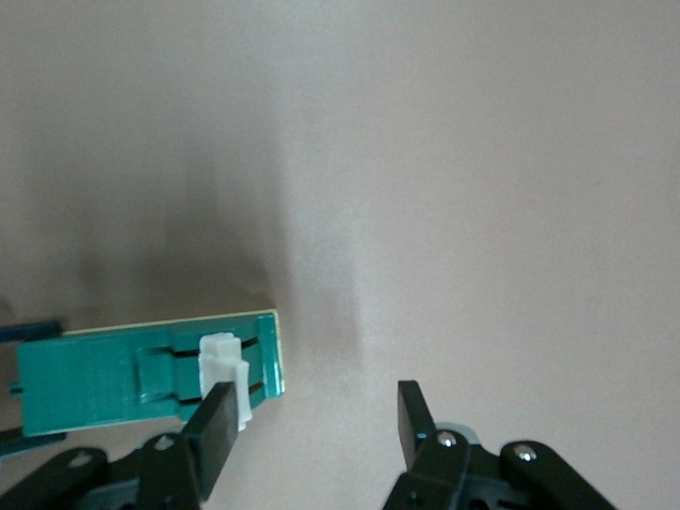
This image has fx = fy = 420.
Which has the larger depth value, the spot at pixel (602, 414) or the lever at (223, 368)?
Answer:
spot at pixel (602, 414)
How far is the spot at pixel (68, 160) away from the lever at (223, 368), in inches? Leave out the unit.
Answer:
6.2
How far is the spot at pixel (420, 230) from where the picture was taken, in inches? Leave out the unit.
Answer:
10.0
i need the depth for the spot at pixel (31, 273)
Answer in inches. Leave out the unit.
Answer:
8.6
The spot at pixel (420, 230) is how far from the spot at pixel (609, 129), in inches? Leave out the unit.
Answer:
6.1
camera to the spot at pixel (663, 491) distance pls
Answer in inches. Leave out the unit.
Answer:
11.0
